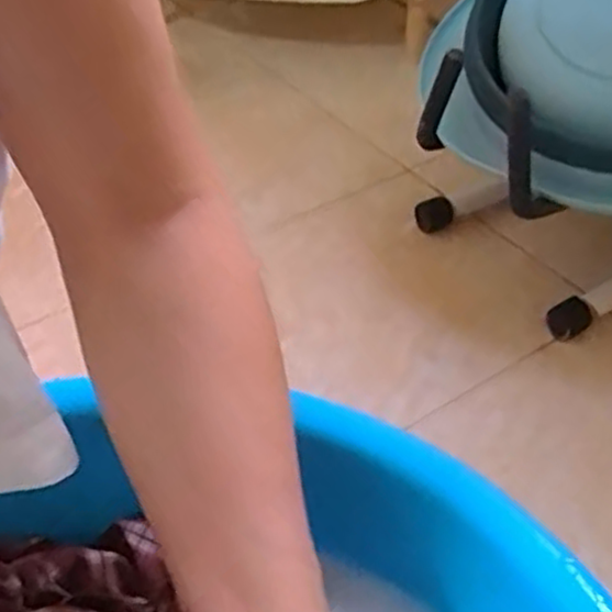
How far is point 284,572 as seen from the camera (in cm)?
29.9

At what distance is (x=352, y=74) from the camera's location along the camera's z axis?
1056 mm

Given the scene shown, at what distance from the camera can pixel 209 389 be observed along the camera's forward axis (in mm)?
307

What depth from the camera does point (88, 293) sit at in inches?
12.67

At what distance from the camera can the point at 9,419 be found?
30.2cm

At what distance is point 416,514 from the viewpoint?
360 mm

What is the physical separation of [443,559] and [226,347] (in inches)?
5.95

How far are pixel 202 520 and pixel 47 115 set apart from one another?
0.157 meters

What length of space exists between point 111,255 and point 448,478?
0.612 feet

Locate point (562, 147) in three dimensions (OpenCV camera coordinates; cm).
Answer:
(19.6, -11.9, 58.1)

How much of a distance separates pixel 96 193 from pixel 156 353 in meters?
0.063

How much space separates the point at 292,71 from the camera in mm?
1066

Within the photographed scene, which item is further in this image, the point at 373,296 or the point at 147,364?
the point at 373,296

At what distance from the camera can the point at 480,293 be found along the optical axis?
738 millimetres

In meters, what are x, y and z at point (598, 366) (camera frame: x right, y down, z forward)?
(0.259, 0.054, 0.652)

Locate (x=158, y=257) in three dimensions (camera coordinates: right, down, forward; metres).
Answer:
(-0.055, -0.017, 0.302)

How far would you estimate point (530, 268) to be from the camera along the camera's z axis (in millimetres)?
752

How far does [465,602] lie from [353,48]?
2.869ft

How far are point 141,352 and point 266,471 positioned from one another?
68mm
